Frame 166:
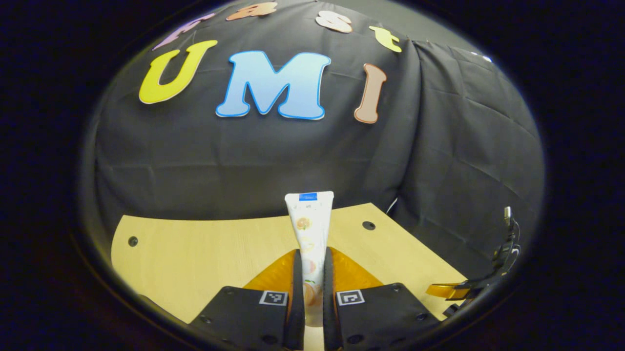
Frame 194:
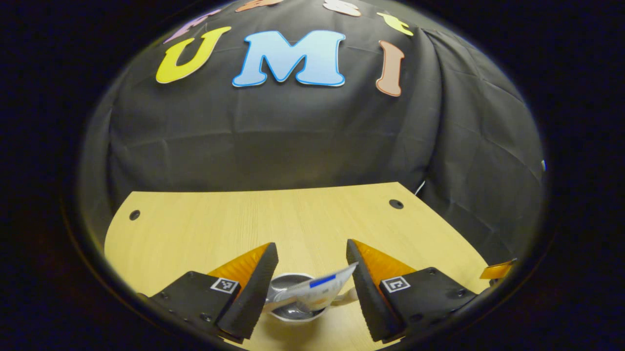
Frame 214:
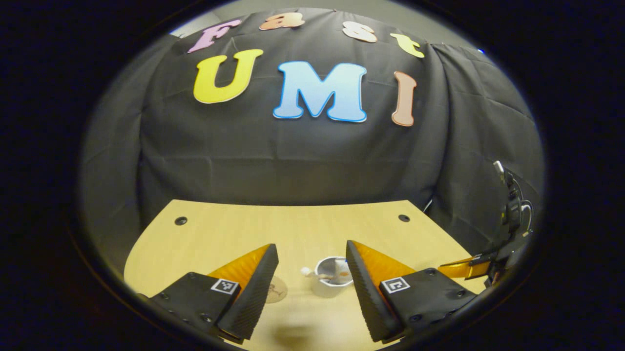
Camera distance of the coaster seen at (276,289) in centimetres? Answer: Around 27 centimetres
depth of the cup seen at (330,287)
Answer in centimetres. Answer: Around 22 centimetres
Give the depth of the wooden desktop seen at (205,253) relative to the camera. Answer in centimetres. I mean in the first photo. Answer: Around 32 centimetres
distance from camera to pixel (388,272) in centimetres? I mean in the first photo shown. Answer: Around 37 centimetres
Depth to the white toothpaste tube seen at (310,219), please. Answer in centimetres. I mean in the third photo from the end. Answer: Around 12 centimetres
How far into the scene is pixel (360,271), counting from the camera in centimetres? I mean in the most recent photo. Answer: Around 9 centimetres
